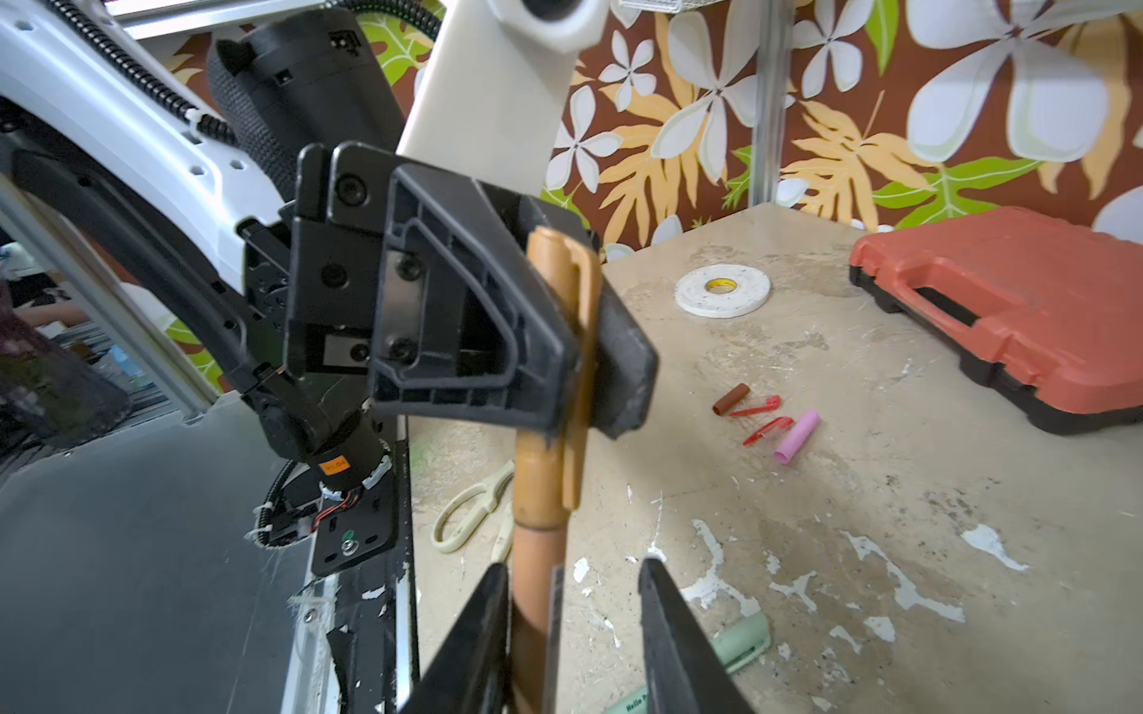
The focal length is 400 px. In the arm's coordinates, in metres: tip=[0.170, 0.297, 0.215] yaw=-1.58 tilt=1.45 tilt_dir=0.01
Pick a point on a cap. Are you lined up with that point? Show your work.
Cap: at (549, 483)
Spot straight below the gripper: (566, 584)
Error right in the picture ≈ 0.002 m
Error up in the picture ≈ 0.001 m
Picture right, in the arm's axes = (cos(yaw), sin(yaw)) = (cos(-1.58), sin(-1.58)) = (-0.009, -1.000)
Picture up, in the arm's axes = (-sin(yaw), cos(yaw)) = (1.000, -0.009)
Move = error right · picture right + error up · picture up = 0.002 · (-0.009, -1.000) + 0.001 · (1.000, -0.009) = (0.001, -0.002) m
New position = tip + move = (0.170, 0.297) + (0.001, -0.002) = (0.171, 0.295) m
Distance to move = √(0.001² + (-0.002)²) = 0.002 m
Lined up (within 0.02 m)? 0.002 < 0.02, so yes
